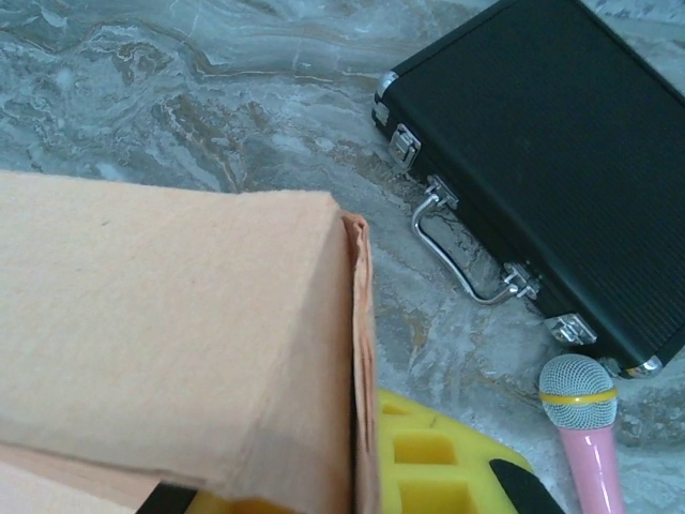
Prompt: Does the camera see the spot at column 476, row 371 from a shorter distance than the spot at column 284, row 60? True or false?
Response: true

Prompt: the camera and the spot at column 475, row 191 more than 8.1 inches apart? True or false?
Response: true

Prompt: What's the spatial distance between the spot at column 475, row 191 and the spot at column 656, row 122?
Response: 6.5 inches

